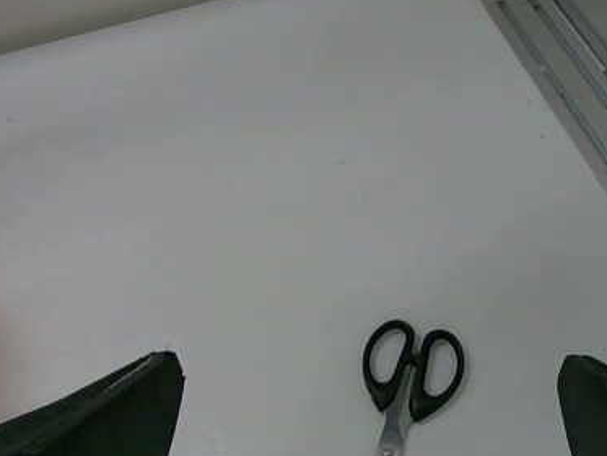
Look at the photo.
For the fingers to line up with the scissors @ 388,394, the hand should shift 13 mm right.
In camera coordinates, the scissors @ 388,394 has a depth of 399 mm.
